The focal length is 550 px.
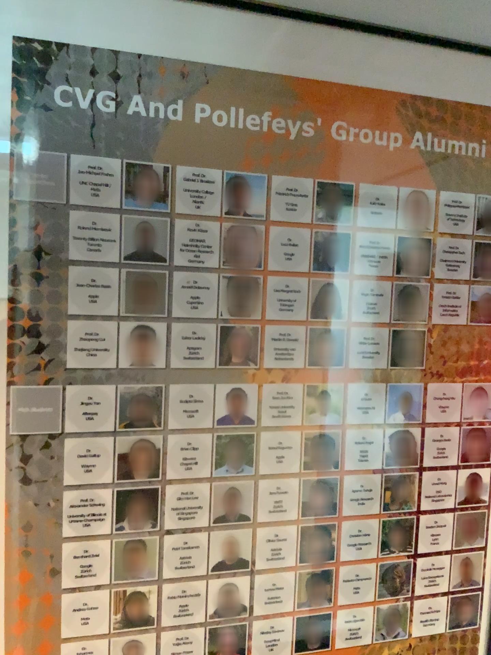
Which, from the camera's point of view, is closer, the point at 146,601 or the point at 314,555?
the point at 146,601

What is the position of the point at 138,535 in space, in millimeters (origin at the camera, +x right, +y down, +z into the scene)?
(-166, 334, 855)

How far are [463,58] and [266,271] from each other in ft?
1.69

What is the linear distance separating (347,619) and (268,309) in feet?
1.85

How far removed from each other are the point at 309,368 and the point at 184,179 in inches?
14.4

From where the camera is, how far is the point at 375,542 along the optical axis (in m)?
0.96

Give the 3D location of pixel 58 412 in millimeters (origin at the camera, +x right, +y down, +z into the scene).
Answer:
(-275, 136, 812)

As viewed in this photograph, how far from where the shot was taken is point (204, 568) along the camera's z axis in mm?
890

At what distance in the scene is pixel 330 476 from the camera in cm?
93

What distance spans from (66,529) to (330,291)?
556 millimetres

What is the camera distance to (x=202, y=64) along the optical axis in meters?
0.83

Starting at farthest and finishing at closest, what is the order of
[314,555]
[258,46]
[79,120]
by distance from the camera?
[314,555], [258,46], [79,120]

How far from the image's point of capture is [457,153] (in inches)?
37.8

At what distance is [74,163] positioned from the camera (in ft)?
2.60

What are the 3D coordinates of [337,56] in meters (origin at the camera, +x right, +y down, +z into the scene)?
(0.15, -0.43, 0.89)

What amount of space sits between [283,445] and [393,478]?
22cm

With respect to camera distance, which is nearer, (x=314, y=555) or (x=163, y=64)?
(x=163, y=64)

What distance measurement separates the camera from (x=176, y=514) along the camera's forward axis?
0.87 meters

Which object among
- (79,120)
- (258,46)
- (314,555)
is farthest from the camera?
(314,555)

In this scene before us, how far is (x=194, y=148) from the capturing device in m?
0.84

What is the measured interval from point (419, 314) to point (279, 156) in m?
0.37

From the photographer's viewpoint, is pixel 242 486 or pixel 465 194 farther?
pixel 465 194

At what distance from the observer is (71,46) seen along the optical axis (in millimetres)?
785
